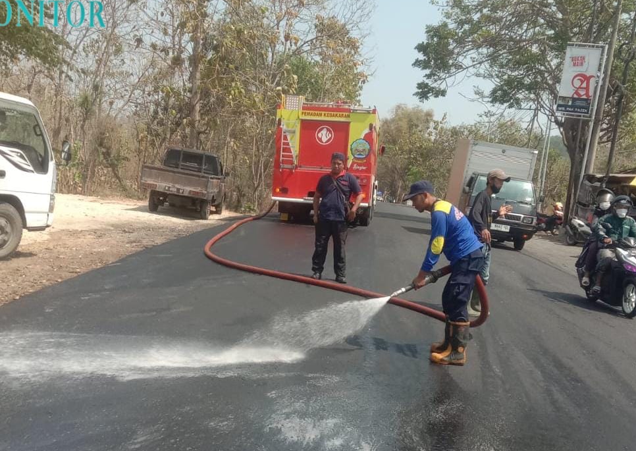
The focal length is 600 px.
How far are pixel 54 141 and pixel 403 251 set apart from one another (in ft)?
61.8

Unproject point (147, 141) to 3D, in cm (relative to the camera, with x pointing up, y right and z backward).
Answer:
(361, -731, -2543)

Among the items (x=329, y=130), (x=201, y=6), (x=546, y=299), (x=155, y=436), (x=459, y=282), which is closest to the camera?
(x=155, y=436)

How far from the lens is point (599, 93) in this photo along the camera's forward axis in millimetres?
22457

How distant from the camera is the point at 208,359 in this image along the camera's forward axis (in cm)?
491

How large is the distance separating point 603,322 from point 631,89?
20363mm

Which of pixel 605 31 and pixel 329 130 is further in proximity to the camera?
pixel 605 31

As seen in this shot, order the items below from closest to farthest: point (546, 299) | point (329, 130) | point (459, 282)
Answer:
point (459, 282) → point (546, 299) → point (329, 130)

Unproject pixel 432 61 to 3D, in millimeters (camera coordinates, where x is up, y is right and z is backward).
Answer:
(7435, 5206, -27047)

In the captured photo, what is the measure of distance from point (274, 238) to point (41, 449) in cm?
941

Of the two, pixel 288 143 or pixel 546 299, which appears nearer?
pixel 546 299

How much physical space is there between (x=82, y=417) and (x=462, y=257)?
3297 mm

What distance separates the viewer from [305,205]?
16.0 metres

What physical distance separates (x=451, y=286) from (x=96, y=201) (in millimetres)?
17215

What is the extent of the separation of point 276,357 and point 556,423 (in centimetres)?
222

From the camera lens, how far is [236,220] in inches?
738

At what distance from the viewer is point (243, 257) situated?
9829 mm

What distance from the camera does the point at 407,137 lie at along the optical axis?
2471 inches

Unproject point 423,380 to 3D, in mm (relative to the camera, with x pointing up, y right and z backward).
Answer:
(-1250, 848, -4856)

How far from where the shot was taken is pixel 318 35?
74.0 ft

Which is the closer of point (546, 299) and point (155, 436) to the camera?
point (155, 436)

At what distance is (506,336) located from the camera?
6.52 m

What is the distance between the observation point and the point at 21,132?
865cm
